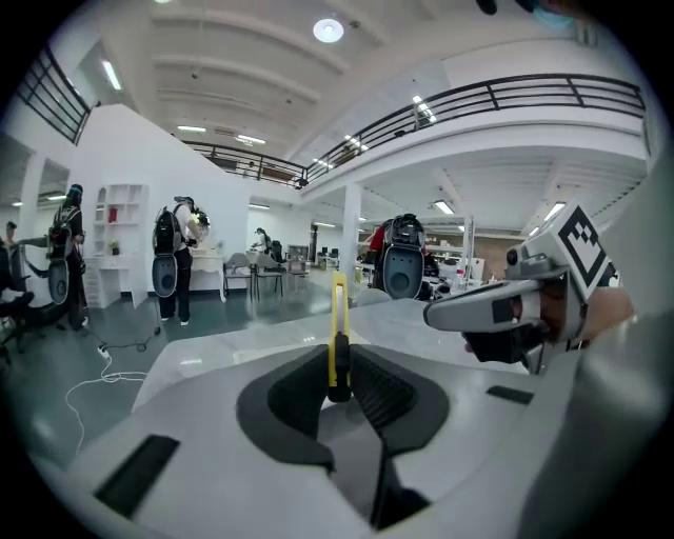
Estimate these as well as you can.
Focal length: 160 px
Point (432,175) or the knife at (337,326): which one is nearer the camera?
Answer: The knife at (337,326)
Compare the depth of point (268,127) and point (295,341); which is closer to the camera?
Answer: Point (295,341)
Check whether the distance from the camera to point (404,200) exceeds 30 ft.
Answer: Nope
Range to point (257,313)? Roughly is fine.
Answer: Approximately 7 ft
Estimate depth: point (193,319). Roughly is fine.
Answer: Approximately 5 ft
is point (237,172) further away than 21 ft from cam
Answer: Nope
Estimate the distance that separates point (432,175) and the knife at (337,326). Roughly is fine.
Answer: Approximately 11 ft
